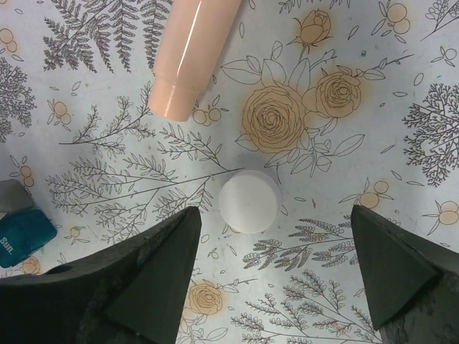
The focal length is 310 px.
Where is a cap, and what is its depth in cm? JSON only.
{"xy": [173, 98], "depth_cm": 17.3}
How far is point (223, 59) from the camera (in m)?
0.188
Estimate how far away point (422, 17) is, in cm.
16.5
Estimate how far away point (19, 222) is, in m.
0.225
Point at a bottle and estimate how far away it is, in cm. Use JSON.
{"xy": [201, 19], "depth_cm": 15.7}
